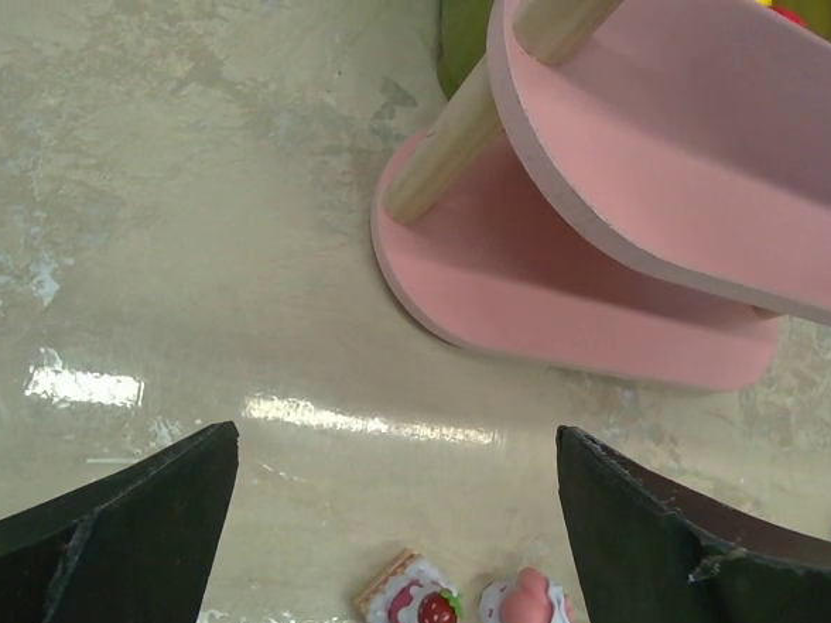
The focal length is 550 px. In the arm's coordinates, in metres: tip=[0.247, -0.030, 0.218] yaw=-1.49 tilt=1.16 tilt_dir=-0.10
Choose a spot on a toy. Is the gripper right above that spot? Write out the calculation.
Toy: at (526, 613)
Going straight down, the gripper lands at: (276, 471)
Gap right in the image: about 0.144 m
Gap up in the image: about -0.082 m
Image right, in the arm's axes = (cos(yaw), sin(yaw)) = (cos(-1.49), sin(-1.49)) = (0.081, -0.997)
Image up, in the arm's axes = (-sin(yaw), cos(yaw)) = (0.997, 0.081)
Move = gap right * image right + gap up * image up = 0.144 * (0.081, -0.997) + (-0.082) * (0.997, 0.081) = (-0.070, -0.150) m
Target = tip + move = (0.247, -0.030) + (-0.070, -0.150) = (0.177, -0.180) m
Length of the move = sqrt((-0.070)^2 + (-0.150)^2) = 0.166 m
Lined up (within 0.02 m)? 0.166 >= 0.02, so no
